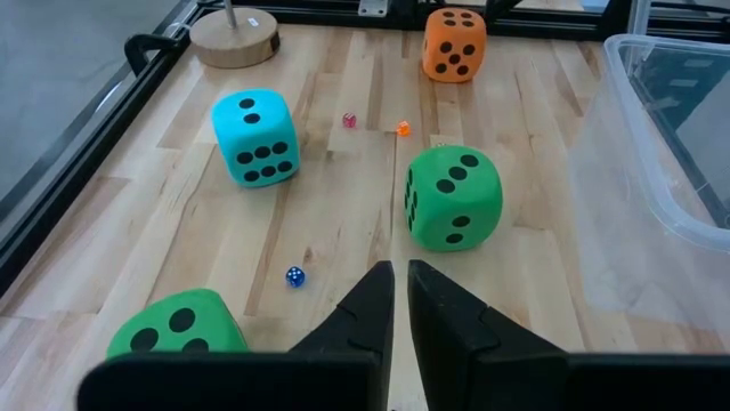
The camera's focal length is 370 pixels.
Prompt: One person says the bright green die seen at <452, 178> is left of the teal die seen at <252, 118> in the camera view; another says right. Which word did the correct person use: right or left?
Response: Right

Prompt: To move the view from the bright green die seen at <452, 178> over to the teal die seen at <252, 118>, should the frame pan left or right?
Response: Left

